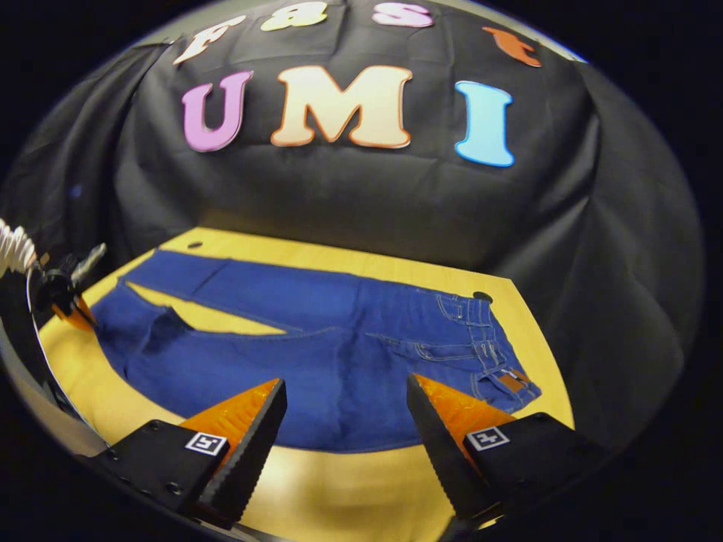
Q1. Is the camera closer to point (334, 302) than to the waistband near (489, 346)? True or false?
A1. False

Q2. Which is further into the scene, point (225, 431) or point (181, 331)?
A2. Point (181, 331)

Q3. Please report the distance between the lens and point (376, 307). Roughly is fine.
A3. 0.44 metres

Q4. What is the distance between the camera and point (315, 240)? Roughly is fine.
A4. 0.62 metres

